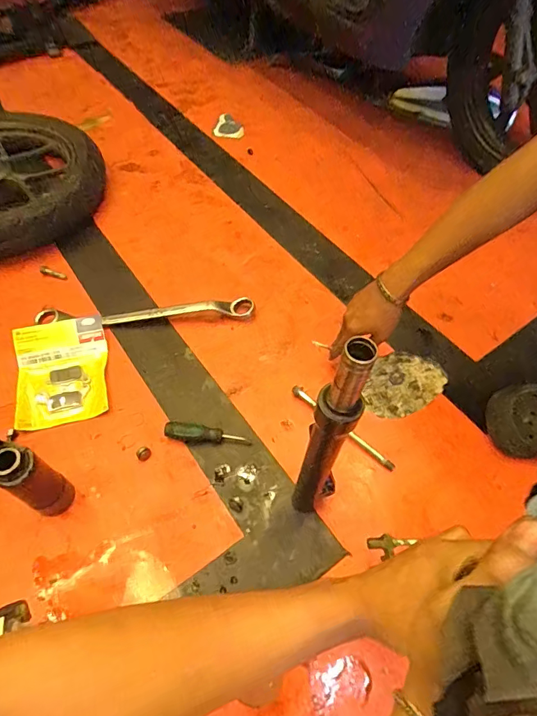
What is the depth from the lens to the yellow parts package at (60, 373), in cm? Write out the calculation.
Opposite edges: (55, 320), (55, 427)
Physical size across the view ≈ 18.4 cm
Size in the image = 427 - 320 = 107 px
Focal length ≈ 410 px
Distance from the camera = focal length * physical size / size in the image = 410 * 18.4 / 107 = 70.5 cm
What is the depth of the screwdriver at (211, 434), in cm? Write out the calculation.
Opposite edges: (163, 432), (250, 440)
Physical size across the view ≈ 13.6 cm
Size in the image = sqrt((250 - 163)^2 + (440 - 432)^2) = 87 px
Distance from the camera = focal length * physical size / size in the image = 410 * 13.6 / 87 = 64.1 cm
